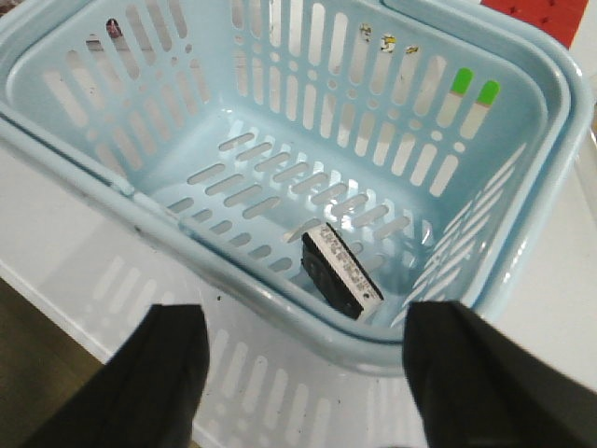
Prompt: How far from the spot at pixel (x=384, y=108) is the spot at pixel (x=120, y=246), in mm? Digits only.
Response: 255

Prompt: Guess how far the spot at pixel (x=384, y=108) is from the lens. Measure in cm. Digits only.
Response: 36.0

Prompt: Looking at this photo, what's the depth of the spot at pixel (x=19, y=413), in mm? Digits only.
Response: 1065

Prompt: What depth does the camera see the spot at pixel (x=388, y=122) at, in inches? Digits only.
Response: 14.5

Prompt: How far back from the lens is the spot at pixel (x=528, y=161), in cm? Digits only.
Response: 23.8

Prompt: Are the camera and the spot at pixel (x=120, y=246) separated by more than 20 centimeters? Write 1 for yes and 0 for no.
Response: 1

